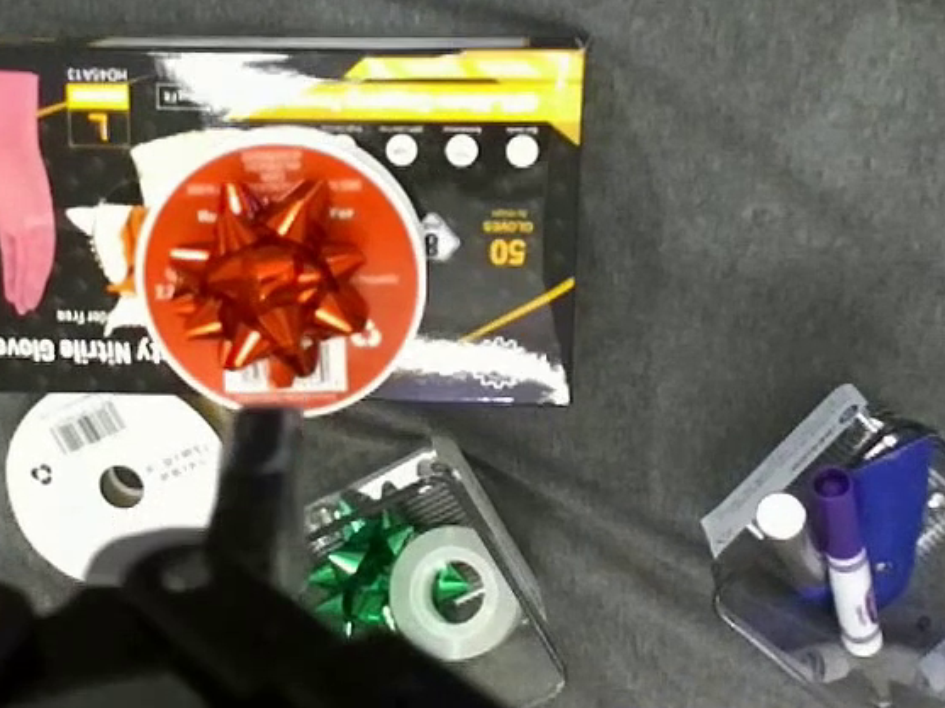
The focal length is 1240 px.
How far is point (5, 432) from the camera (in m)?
0.542
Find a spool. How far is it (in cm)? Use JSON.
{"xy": [272, 160], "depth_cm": 41.0}
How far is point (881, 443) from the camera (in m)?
0.437
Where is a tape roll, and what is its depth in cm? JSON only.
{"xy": [447, 545], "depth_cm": 51.1}
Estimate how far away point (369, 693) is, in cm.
9.2
